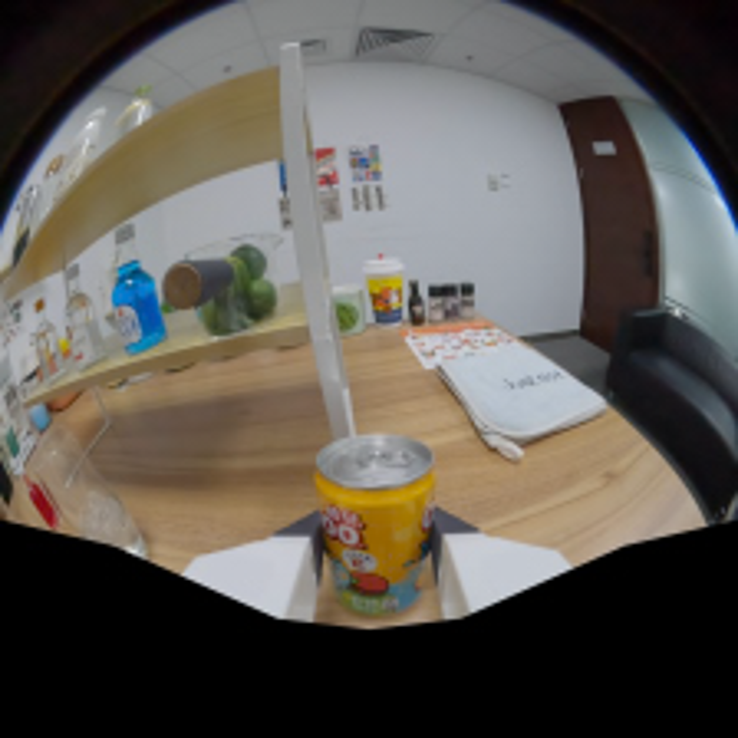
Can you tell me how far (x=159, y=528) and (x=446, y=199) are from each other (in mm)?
2196

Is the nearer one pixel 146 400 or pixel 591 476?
pixel 591 476

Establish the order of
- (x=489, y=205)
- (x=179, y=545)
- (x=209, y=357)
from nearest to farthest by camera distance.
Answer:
1. (x=209, y=357)
2. (x=179, y=545)
3. (x=489, y=205)

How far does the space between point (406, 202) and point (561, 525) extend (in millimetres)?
2013

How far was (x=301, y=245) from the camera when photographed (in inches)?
5.11

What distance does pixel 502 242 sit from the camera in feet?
6.23

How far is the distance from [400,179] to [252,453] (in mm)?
1969

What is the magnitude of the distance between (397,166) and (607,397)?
6.916 ft

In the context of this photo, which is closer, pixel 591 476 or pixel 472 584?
pixel 472 584

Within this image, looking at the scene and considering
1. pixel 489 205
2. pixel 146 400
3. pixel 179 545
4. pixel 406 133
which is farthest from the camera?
pixel 489 205

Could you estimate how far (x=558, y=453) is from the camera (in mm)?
237

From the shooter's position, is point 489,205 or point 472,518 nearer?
point 472,518

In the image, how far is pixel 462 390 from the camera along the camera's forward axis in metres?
0.33

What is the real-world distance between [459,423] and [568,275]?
264.0 cm

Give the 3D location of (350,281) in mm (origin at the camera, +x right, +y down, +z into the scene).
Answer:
(-126, -617, 1918)

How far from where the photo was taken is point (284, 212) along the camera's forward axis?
1649 millimetres

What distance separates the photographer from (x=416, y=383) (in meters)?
0.40

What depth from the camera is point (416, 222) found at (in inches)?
70.29

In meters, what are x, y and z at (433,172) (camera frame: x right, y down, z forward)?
(0.449, -1.393, 1.632)

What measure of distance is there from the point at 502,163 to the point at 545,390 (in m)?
2.25

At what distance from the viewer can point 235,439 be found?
1.051 ft

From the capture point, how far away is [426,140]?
1.51 meters

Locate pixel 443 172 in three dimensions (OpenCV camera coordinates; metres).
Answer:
(0.524, -1.407, 1.635)
